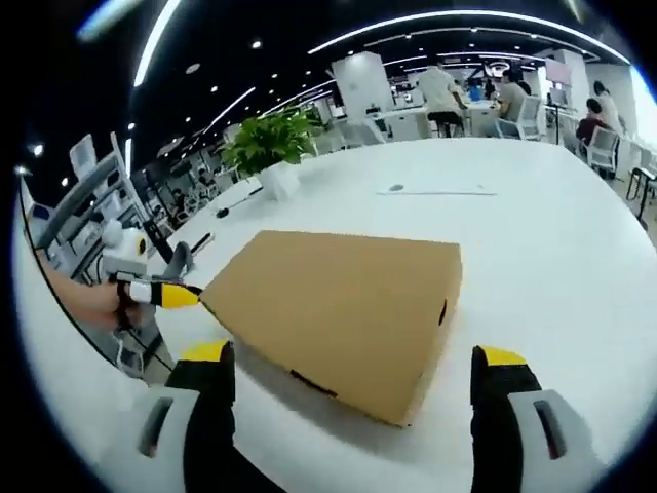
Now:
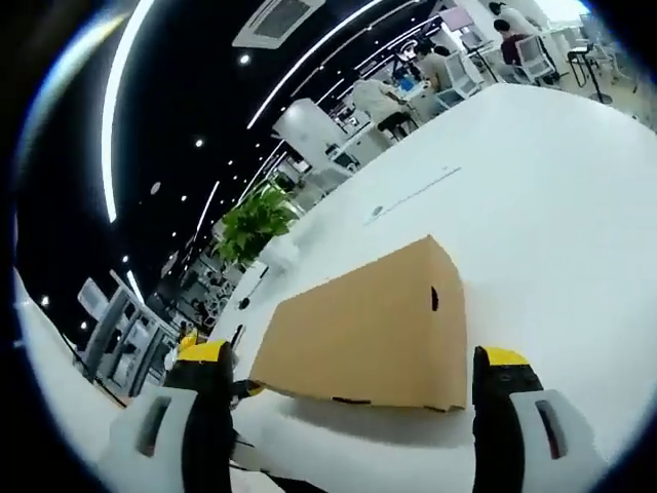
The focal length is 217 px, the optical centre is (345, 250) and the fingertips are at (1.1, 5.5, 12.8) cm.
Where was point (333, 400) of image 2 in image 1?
[289, 372]
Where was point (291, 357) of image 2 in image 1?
[254, 297]
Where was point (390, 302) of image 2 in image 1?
[396, 292]
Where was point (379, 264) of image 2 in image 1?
[392, 244]
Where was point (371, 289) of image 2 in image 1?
[377, 266]
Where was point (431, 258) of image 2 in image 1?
[453, 268]
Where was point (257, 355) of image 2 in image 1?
[217, 276]
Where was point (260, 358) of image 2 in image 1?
[218, 280]
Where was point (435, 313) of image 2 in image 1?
[438, 329]
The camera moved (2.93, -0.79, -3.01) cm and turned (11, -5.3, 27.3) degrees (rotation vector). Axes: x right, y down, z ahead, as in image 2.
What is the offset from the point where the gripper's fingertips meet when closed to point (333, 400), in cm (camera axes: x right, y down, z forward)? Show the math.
Same point in image 1: (289, 372)
Lens distortion: large, but it has little effect on this depth
With the camera's turn undone = (289, 372) rotated by (-11, 5.3, -27.3) degrees = (384, 442)
Shift in x = 384 - 333 = 51 px
Pixels from centre = 384 - 345 = 39 px
Depth = (focal length * move right - pixels from centre * move ahead) / shift = (217 * 2.93 - 39 * (-3.01)) / 51 = (635.81 - (-117.39)) / 51 = 753.2 / 51 = 14.8 cm
Right of the camera: about -1.0 cm
Down from the camera: about 12.4 cm
Offset = (right, down, depth) - fingertips = (-1.0, 12.4, 14.8) - (1.1, 5.5, 12.8) = (-2.1, 6.9, 2.0) cm
Between the fingers? no
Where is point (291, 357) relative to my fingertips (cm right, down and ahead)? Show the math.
Same point in image 1: (254, 297)
Lens distortion: too large to triangulate
Depth: about 22.8 cm
Right of the camera: about -6.4 cm
Down from the camera: about 12.7 cm
Offset = (right, down, depth) - fingertips = (-6.4, 12.7, 22.8) - (1.1, 5.5, 12.8) = (-7.5, 7.2, 10.0) cm
Between the fingers? no
